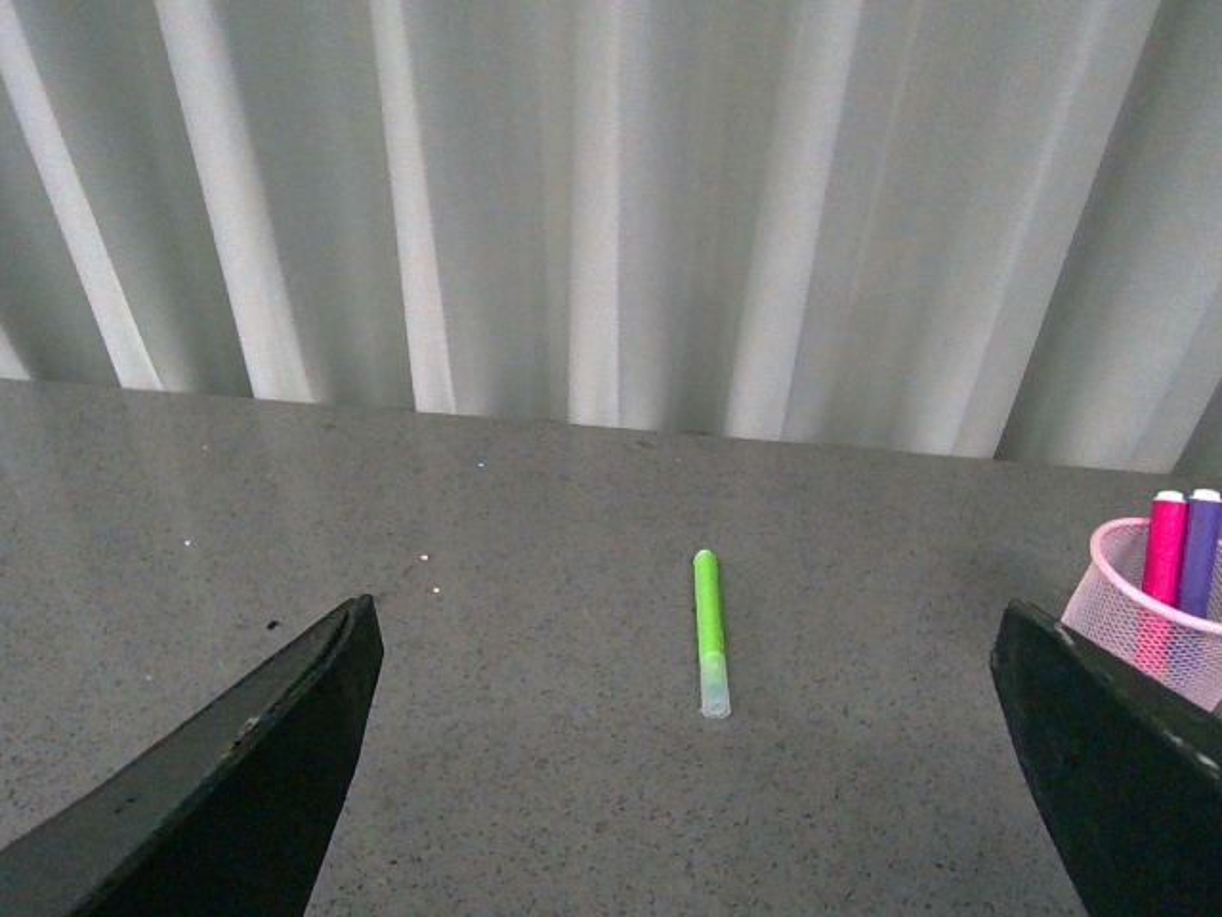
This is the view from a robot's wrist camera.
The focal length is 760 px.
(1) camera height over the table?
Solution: about 331 mm
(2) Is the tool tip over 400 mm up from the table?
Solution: no
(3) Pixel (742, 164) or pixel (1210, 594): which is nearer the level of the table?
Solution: pixel (1210, 594)
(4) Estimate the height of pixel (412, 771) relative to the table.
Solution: about 0 mm
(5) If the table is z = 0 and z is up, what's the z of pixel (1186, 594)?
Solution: about 68 mm
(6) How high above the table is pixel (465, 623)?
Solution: about 0 mm
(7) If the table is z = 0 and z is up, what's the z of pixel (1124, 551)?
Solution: about 77 mm
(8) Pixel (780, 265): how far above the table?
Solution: about 165 mm
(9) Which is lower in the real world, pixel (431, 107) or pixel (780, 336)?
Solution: pixel (780, 336)
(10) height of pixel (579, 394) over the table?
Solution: about 31 mm
